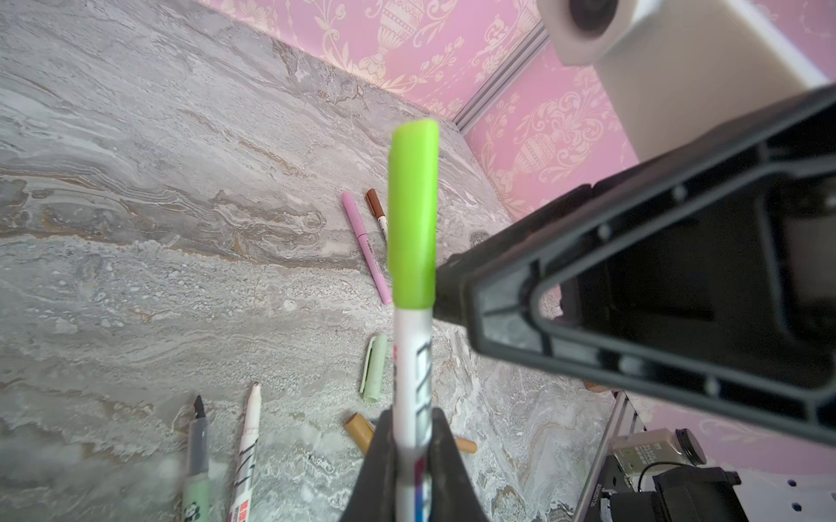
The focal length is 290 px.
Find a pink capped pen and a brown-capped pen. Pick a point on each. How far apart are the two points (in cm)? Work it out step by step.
Pink capped pen: pixel (366, 248), depth ≈ 33.4 cm
Brown-capped pen: pixel (375, 210), depth ≈ 38.1 cm
Difference in the image plane ≈ 4.8 cm
Depth difference = 38.1 − 33.4 = 4.7 cm
Distance = √(difference in the image plane² + depth difference²) = √(4.8² + 4.7²) = 6.7 cm
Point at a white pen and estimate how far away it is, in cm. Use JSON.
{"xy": [409, 361], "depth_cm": 7.2}
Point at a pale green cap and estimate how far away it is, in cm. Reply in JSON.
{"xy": [375, 366], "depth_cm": 26.6}
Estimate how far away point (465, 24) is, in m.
0.596
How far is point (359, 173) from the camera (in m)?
0.409
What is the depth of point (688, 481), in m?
0.317
